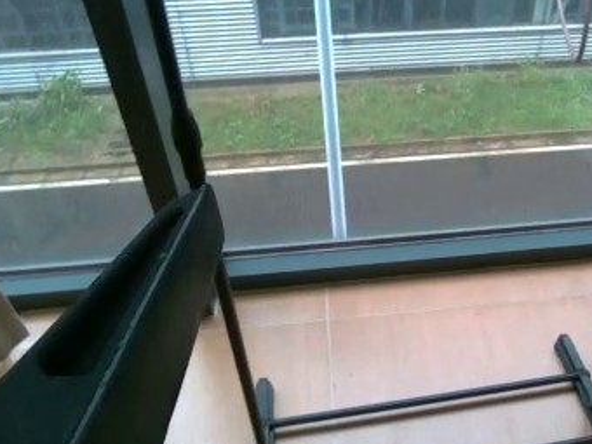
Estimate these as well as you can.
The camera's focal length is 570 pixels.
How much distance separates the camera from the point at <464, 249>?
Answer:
1.55m
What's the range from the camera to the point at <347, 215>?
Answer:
1.57m
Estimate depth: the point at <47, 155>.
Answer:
1.45m
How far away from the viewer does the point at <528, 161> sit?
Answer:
1.45m
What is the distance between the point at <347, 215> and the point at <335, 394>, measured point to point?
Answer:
0.50m
